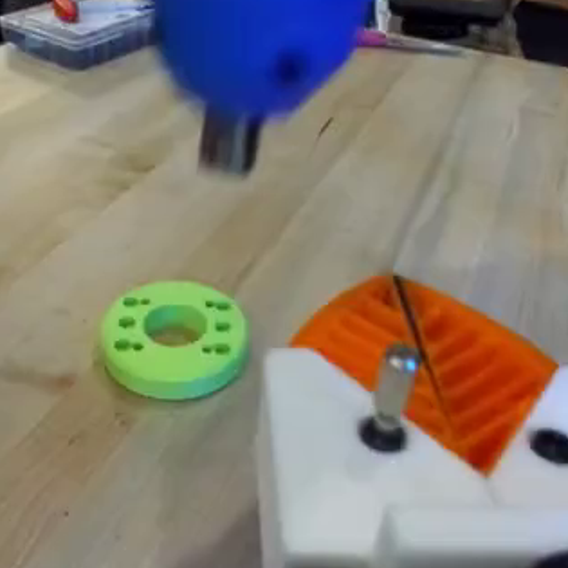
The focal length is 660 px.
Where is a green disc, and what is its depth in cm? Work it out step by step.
Pixel: (175, 332)
Edge pixels: (101, 340), (247, 340)
Span in pixels = 247 - 101 = 146 px
Physical span: about 8.5 cm
Depth = focal length * physical span / span in pixels = 660 * 8.5 / 146 = 38.4 cm
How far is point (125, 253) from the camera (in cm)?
48.1
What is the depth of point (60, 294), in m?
0.440
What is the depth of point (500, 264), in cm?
50.1
